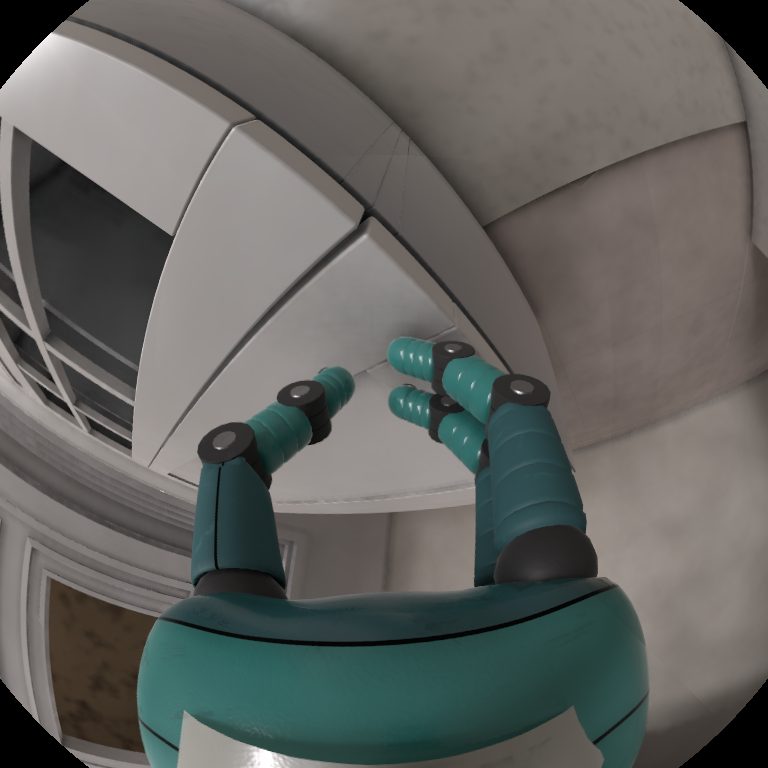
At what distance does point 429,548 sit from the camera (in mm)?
1328

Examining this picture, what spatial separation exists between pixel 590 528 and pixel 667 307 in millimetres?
890

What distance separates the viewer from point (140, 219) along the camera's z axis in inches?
10.63

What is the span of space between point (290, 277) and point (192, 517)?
113.4cm

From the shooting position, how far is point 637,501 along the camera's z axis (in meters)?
0.770

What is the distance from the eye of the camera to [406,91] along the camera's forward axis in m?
0.229

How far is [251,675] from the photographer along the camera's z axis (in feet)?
0.060

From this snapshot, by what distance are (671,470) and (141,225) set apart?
1641 mm

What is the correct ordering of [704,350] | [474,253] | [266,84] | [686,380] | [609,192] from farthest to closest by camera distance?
1. [686,380]
2. [704,350]
3. [609,192]
4. [474,253]
5. [266,84]

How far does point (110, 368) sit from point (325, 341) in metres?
0.604

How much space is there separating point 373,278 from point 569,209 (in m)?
0.440

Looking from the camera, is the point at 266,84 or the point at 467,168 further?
the point at 467,168

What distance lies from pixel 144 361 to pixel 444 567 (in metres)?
1.470

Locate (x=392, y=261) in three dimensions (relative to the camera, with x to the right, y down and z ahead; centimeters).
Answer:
(0.3, -4.5, 10.1)

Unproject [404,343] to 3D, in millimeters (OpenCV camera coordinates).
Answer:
(8, -16, 114)

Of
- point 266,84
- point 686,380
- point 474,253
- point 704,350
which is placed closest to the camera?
point 266,84

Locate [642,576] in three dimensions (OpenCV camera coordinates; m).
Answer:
(0.960, 0.715, 0.602)

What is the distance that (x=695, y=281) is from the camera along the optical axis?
34.6 cm

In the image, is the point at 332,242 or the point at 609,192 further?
the point at 609,192

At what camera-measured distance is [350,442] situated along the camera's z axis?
26.7cm

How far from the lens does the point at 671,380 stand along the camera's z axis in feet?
2.037

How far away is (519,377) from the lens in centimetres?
8.2

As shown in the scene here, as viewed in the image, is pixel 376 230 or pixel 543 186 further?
pixel 543 186
